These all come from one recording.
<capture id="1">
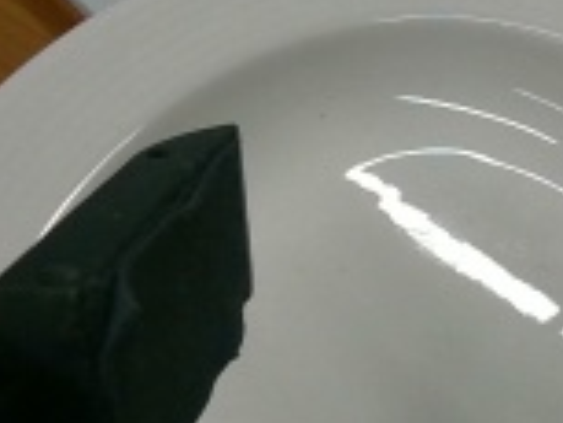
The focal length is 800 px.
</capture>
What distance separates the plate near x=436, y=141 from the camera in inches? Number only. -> 7.6
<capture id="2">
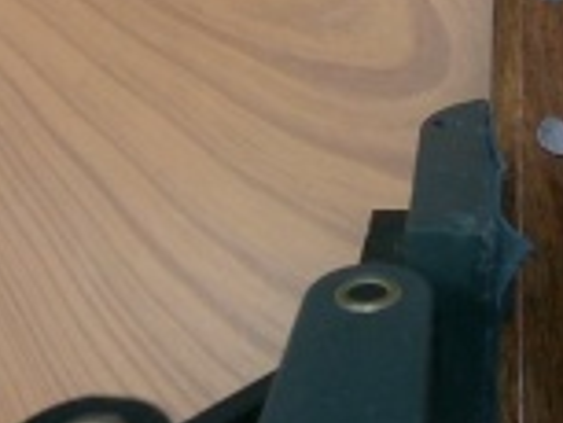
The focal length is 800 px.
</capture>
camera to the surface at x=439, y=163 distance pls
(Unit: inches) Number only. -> 3.3
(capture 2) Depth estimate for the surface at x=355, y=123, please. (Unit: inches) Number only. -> 5.8
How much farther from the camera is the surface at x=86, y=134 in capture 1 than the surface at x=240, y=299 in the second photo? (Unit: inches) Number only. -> 1.7
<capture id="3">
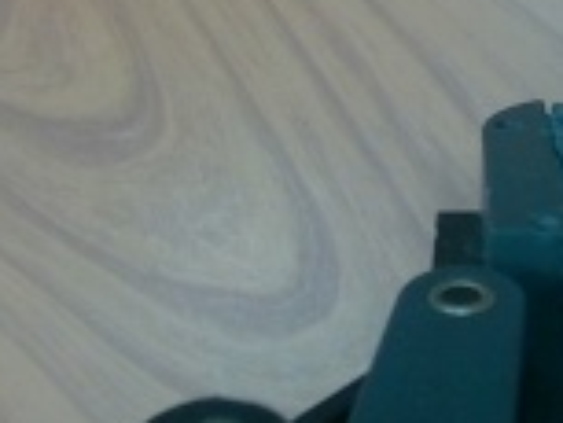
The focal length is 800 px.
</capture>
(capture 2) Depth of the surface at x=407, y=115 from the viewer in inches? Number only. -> 5.6
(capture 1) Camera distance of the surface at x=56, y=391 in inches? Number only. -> 2.7
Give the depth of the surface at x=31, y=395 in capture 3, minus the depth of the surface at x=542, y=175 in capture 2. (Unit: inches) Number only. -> 2.2
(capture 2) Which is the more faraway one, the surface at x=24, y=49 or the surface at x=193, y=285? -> surface at x=24, y=49
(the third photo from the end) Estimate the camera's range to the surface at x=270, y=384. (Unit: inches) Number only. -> 7.0
